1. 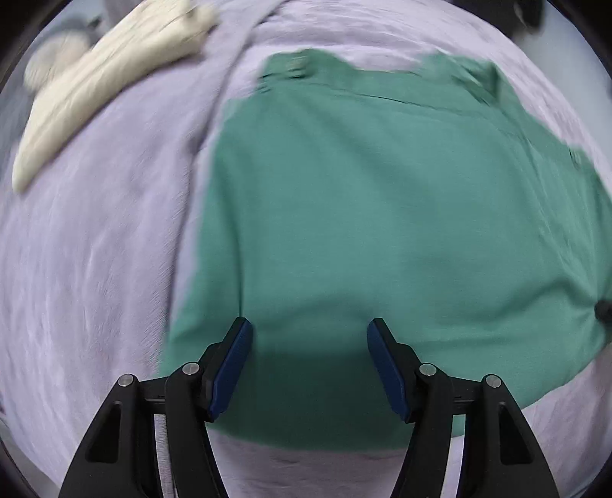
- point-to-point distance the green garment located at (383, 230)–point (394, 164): 4.6 centimeters.
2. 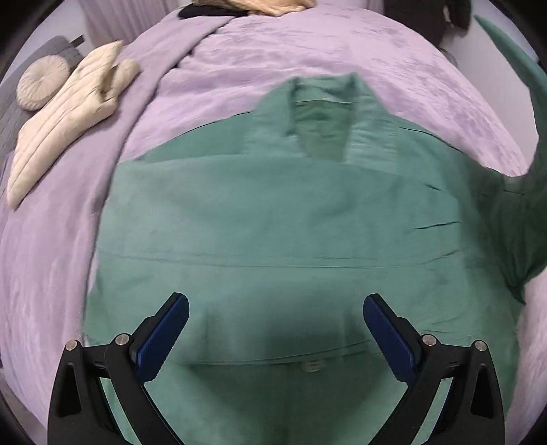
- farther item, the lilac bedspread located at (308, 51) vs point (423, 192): The lilac bedspread located at (308, 51).
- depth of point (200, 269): 14.8 centimeters.
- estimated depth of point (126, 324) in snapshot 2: 13.4 centimeters.
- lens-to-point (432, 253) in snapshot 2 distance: 14.3 centimeters.
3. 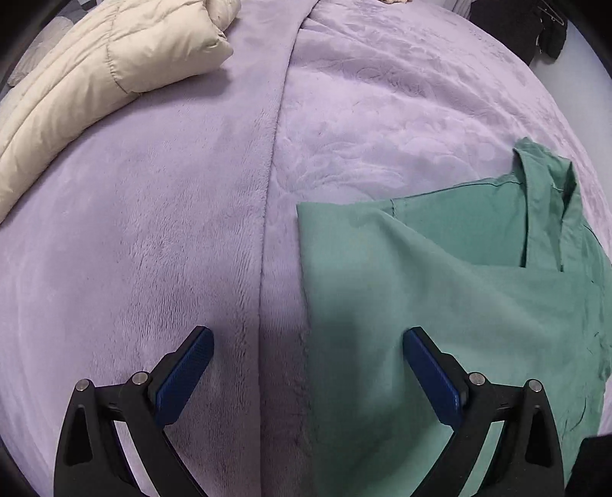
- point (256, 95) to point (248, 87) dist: 1.6 centimeters.
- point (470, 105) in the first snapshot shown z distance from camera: 14.7 centimeters.
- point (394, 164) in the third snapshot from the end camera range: 13.2 centimeters.
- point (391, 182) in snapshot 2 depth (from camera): 16.3 centimeters.
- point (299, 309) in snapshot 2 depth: 13.5 centimeters.
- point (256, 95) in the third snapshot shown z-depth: 19.8 centimeters.
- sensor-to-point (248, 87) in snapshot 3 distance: 19.5 centimeters.
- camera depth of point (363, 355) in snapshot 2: 12.1 centimeters.
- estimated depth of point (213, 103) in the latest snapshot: 18.7 centimeters.
